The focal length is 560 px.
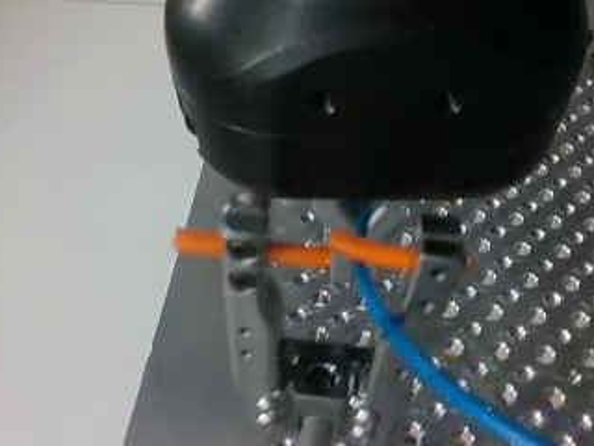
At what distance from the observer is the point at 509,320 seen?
0.258m

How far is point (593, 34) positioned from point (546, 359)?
0.959 ft

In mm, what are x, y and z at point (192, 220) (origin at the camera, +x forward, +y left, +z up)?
(299, 55, 1)

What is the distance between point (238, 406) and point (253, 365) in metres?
0.143

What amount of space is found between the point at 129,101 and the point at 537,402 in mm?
303

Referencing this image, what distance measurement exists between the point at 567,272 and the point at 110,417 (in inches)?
8.74

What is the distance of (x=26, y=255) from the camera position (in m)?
0.290

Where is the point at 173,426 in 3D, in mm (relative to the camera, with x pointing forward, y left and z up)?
(225, 49, -81)

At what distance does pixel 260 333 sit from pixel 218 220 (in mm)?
212

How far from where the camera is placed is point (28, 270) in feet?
0.930

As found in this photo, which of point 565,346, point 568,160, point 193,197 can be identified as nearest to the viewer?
point 565,346

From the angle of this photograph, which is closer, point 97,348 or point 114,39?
point 97,348

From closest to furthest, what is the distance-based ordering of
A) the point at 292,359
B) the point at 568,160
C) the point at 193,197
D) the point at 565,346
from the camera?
the point at 292,359 → the point at 565,346 → the point at 193,197 → the point at 568,160

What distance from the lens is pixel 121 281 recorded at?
27.8cm

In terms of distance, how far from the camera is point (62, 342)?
0.838ft

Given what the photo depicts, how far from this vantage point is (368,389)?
10.1 cm

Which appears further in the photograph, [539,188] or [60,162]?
[60,162]

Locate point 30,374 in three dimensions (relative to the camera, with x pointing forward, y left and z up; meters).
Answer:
(0.245, 0.114, -0.065)

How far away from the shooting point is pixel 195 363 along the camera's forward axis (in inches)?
9.59

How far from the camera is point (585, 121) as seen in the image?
35.5 centimetres

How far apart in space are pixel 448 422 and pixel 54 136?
28.2cm

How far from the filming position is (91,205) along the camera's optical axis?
313mm

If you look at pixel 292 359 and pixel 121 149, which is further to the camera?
pixel 121 149
